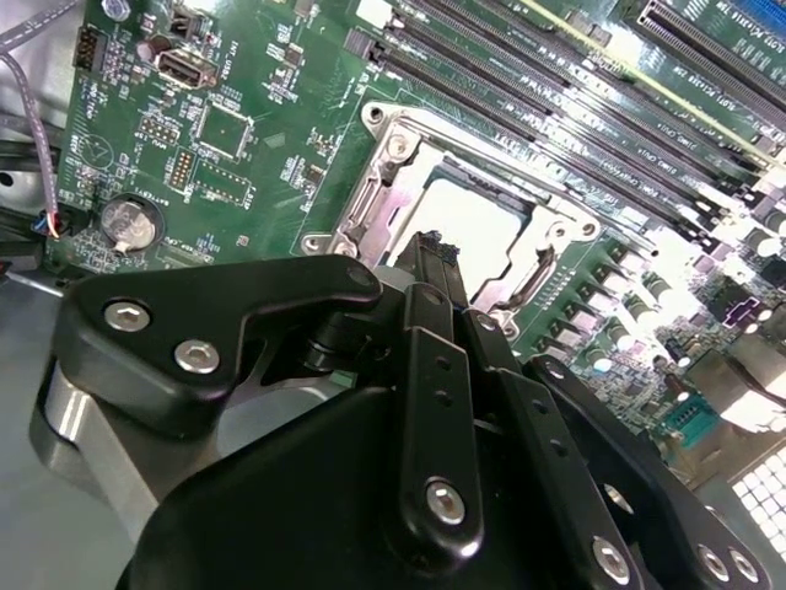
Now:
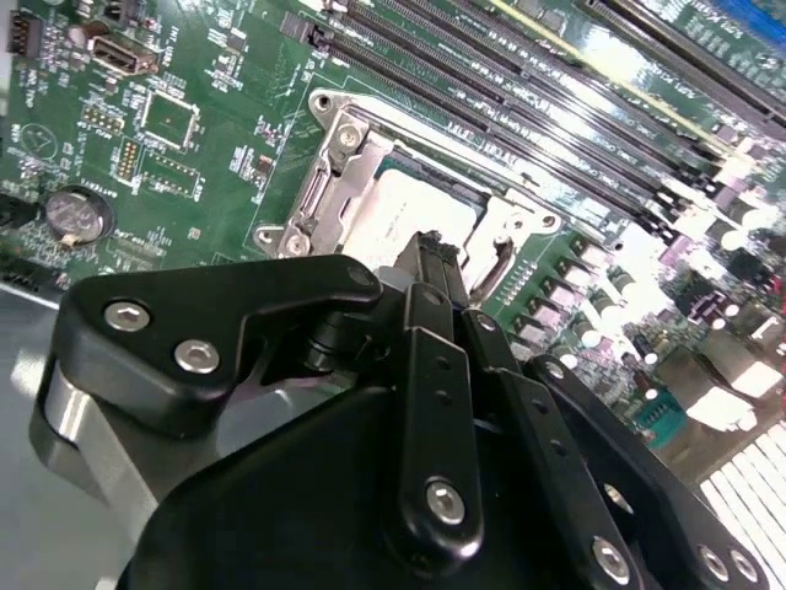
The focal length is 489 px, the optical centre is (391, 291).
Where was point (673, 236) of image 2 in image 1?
[712, 244]
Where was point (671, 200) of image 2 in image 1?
[708, 209]
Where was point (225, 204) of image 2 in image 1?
[274, 212]
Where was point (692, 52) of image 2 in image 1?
[735, 65]
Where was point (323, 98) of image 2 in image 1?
[375, 110]
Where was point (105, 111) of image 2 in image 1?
[161, 122]
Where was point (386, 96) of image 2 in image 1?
[436, 108]
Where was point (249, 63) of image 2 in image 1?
[305, 76]
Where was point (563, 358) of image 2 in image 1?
[596, 361]
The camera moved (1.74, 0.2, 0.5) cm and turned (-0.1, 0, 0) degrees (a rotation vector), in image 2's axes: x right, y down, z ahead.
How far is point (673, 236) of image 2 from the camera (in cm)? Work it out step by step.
In image 1: (712, 244)
Lens distortion: small
With the camera's turn undone = (712, 244) rotated by (0.1, 0, 0) degrees = (712, 243)
Shift in x = 712 − 673 = 39 px
Pixels from centre = 712 − 391 = 321 px
Depth = (focal length × move right − pixels from centre × move ahead) ÷ shift = (489 × 1.74 − 321 × 0.5) ÷ 39 = (850.86 − 160.5) ÷ 39 = 690.36 ÷ 39 = 17.7 cm
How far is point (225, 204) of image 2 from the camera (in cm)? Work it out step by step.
In image 1: (274, 212)
Lens distortion: small
With the camera's turn undone = (274, 212) rotated by (0.1, 0, 0) degrees = (274, 211)
Shift in x = 274 − 225 = 49 px
Pixels from centre = 274 − 391 = -117 px
Depth = (focal length × move right − pixels from centre × move ahead) ÷ shift = (489 × 1.74 − (-117) × 0.5) ÷ 49 = (850.86 − (-58.5)) ÷ 49 = 909.36 ÷ 49 = 18.6 cm
